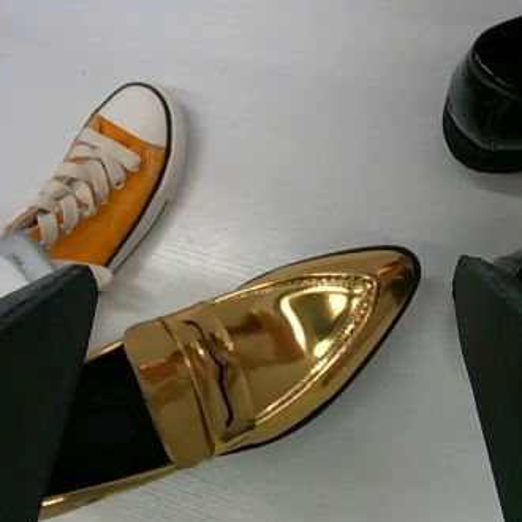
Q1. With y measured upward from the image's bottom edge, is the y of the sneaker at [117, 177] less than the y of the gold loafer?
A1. no

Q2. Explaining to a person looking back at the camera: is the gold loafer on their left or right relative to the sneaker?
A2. left

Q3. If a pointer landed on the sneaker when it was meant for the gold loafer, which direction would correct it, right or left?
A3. right

